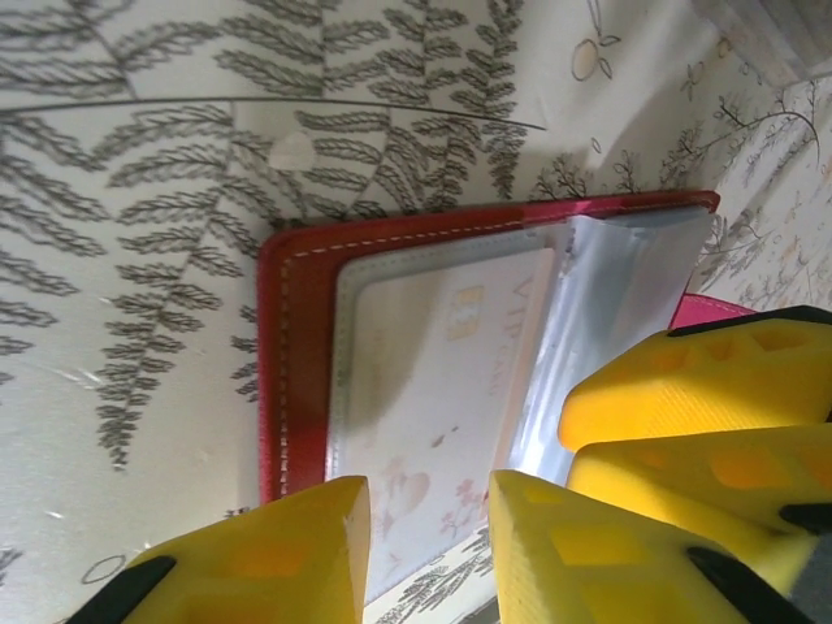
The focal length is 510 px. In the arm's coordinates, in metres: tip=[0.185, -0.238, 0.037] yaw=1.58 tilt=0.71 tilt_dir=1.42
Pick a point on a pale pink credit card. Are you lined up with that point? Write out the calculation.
Pale pink credit card: pixel (429, 377)
Spot straight below the gripper: (376, 447)
Error right in the image ≈ 0.014 m
Error up in the image ≈ 0.011 m
Image right, in the arm's axes = (cos(yaw), sin(yaw)) = (cos(1.58), sin(1.58)) = (-0.009, 1.000)
Image up, in the arm's axes = (-sin(yaw), cos(yaw)) = (-1.000, -0.009)
Move = error right · image right + error up · image up = 0.014 · (-0.009, 1.000) + 0.011 · (-1.000, -0.009) = (-0.011, 0.014) m
Goal = tip + move = (0.185, -0.238) + (-0.011, 0.014) = (0.174, -0.224) m
Length of the move = √((-0.011)² + 0.014²) = 0.018 m
Lined up (within 0.02 m)? 0.018 < 0.02, so yes
